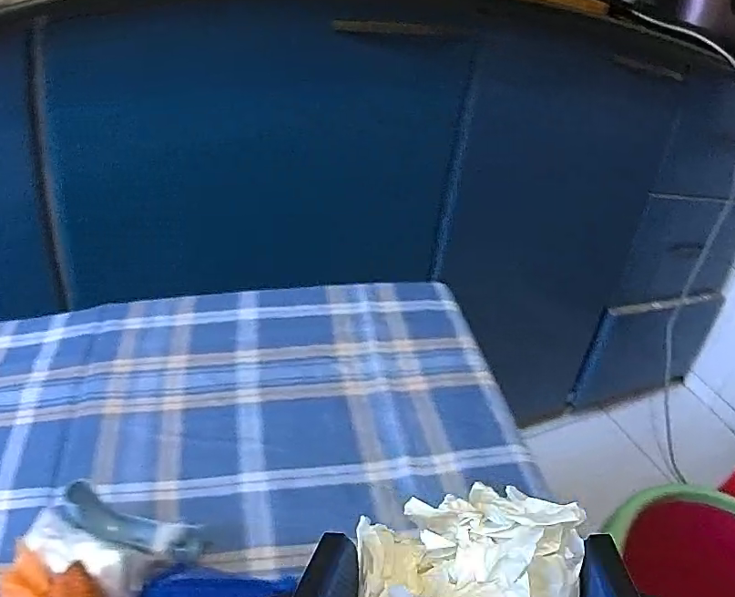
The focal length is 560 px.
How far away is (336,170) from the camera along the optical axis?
62.1 cm

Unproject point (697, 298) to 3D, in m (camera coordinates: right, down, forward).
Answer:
(0.693, -0.022, 1.054)

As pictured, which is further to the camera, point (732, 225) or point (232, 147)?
point (732, 225)

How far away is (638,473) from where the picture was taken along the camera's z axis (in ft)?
3.256

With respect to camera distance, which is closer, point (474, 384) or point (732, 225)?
point (474, 384)

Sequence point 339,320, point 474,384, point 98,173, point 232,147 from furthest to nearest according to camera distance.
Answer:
point 232,147 → point 98,173 → point 339,320 → point 474,384

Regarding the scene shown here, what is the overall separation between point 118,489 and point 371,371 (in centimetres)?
17.3

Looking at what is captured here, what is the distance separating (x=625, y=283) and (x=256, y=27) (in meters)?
0.758

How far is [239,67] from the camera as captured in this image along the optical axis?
51.7cm

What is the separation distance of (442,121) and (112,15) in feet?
1.259

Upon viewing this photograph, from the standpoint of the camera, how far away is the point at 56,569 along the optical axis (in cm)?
20.1

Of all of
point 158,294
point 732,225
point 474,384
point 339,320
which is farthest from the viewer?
point 732,225

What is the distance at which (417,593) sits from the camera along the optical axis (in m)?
0.097

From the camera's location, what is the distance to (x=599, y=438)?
106.9 centimetres

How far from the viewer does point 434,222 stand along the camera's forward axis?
2.336 feet

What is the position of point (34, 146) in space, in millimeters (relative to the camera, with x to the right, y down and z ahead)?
(-331, -162, 471)

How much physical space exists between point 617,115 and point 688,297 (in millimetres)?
527

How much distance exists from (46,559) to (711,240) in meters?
1.147

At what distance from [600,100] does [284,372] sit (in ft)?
1.947

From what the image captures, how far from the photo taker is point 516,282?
83.3cm

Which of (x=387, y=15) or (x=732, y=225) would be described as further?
(x=732, y=225)

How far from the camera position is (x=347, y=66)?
0.558 m

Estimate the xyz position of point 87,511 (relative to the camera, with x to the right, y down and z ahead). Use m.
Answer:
(-0.139, 0.093, 0.233)
